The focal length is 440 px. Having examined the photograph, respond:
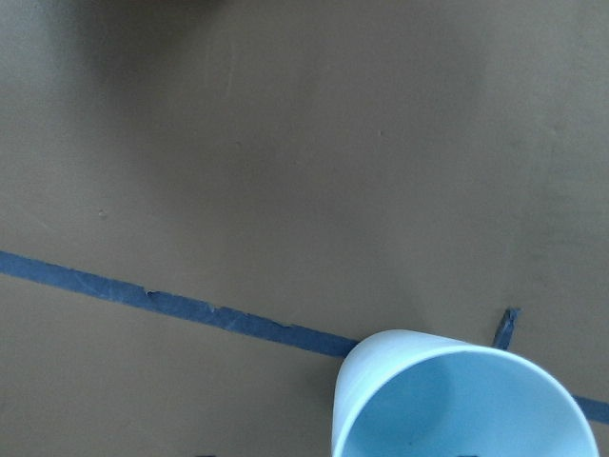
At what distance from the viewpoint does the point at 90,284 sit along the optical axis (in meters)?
0.197

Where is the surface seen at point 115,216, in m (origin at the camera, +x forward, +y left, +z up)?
(0.199, 0.085, 0.007)

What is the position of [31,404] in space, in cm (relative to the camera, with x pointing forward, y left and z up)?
(19.3, 12.0, -7.6)

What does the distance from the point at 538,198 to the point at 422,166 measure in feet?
0.186

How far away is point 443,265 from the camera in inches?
8.02

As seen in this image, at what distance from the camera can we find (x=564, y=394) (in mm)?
126

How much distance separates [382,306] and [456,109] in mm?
98

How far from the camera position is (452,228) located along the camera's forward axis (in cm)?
20.5

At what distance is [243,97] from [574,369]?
0.198m

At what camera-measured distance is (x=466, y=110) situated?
0.681 ft

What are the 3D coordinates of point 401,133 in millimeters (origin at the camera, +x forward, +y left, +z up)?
(206, -45, 45)

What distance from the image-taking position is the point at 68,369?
0.195 m

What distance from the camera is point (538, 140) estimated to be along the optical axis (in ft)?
0.683

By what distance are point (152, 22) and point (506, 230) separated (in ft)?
0.624

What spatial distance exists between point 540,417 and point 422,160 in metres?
0.115

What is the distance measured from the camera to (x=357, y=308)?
0.661ft

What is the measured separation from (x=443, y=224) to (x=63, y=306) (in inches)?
6.91

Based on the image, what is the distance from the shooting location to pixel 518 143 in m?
0.208
